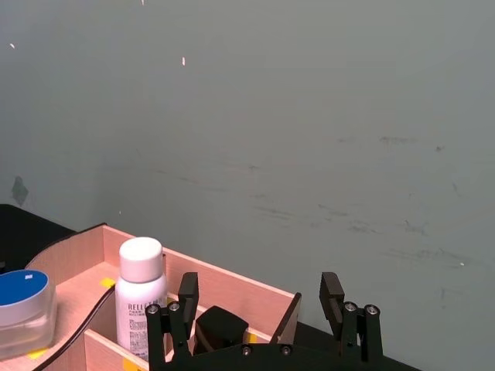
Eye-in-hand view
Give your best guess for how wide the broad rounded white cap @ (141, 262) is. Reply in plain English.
Best guess: 0.034 meters.

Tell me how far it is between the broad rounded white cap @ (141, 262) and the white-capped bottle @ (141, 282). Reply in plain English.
The distance is about 0.019 meters.

